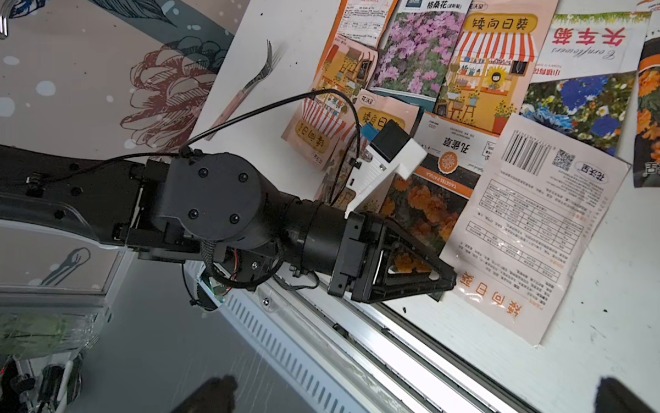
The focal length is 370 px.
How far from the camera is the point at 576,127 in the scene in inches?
12.13

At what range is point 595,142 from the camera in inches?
11.59

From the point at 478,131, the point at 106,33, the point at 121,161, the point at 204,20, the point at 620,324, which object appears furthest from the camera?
the point at 204,20

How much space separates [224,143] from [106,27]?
10.53 inches

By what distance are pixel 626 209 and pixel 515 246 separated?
3.93 inches

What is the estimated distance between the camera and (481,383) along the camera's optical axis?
1.097 feet

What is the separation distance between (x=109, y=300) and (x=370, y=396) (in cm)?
63.1

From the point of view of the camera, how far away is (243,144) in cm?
66.9

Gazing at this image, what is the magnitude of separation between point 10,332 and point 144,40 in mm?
519

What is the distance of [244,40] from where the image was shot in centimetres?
74.4

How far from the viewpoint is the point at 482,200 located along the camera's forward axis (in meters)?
0.36

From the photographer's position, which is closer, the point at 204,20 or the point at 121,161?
the point at 121,161

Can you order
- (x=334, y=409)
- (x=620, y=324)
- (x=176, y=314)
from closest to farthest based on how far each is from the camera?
(x=620, y=324) → (x=334, y=409) → (x=176, y=314)

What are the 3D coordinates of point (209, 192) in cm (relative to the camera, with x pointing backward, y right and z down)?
(-27.8, -7.9, -1.0)

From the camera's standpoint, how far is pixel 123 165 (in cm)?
33.6

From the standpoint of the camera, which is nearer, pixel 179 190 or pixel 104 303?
pixel 179 190

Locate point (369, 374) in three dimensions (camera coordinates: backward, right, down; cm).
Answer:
(-41.5, 4.7, 17.0)

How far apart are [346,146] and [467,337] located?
10.73 inches

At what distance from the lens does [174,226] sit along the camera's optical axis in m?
0.34

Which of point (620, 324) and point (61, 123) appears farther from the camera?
point (61, 123)

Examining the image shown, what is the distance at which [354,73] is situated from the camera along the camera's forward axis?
1.700 feet

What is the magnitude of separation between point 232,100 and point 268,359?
1.390 ft

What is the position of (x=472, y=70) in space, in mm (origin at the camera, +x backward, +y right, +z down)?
(-399, 167, -148)
